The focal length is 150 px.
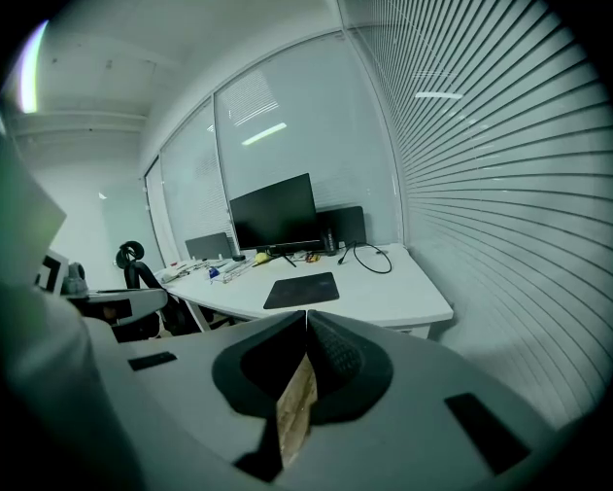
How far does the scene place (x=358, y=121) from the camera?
0.672 meters

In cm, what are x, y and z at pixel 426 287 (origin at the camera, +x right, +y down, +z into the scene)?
(38.3, 13.5, 37.8)

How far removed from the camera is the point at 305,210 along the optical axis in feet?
2.397

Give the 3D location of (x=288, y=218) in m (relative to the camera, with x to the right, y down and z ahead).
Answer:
(-0.100, -0.147, 0.780)

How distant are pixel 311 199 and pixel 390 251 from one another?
49.2 centimetres

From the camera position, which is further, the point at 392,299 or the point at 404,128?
the point at 404,128

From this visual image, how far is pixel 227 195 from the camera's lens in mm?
1118

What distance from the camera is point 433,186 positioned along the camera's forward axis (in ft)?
1.318

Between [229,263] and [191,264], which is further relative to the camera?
[191,264]

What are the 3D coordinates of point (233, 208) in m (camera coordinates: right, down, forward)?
(-0.501, -0.252, 0.931)

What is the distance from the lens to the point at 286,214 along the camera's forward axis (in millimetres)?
780

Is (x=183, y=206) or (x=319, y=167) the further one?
(x=183, y=206)

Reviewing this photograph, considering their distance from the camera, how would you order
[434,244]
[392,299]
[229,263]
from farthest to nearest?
[229,263]
[434,244]
[392,299]

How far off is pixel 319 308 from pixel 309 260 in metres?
0.395

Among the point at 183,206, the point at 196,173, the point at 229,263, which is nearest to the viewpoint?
the point at 229,263

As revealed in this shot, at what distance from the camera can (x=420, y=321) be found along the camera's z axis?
11.34 inches

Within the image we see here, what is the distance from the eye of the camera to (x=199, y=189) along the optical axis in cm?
121.7

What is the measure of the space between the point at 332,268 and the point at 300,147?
0.767 metres

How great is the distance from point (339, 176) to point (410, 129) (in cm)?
45.0

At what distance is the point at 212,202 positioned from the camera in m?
1.193

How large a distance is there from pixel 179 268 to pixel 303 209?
1.425 metres

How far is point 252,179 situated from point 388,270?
105.2 centimetres

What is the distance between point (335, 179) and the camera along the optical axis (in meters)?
0.821
